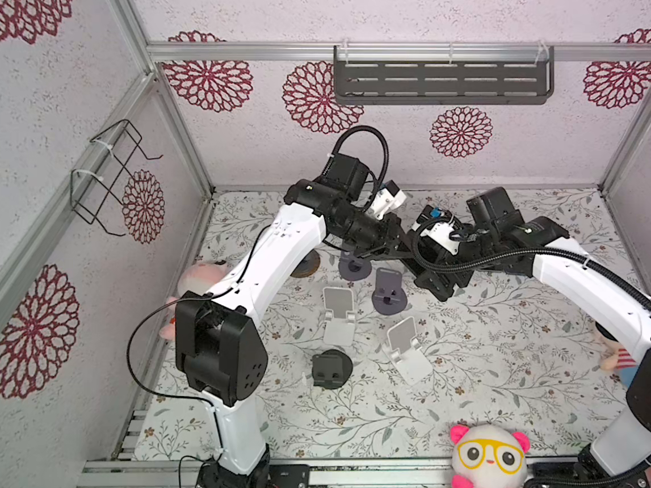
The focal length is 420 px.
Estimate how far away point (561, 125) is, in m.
1.131
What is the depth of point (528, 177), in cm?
127.6
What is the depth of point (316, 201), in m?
0.600
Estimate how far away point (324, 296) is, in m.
0.901
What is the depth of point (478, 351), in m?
0.923
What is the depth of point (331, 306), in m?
0.917
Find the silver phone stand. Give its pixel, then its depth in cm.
(339, 303), 91.4 cm
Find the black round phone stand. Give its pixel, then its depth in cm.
(333, 370), 84.8 cm
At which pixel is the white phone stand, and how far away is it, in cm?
(408, 353), 90.1 cm
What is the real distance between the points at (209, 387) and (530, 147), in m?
1.007
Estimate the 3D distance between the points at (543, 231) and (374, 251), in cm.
27.7
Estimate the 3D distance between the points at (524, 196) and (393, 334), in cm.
63.2
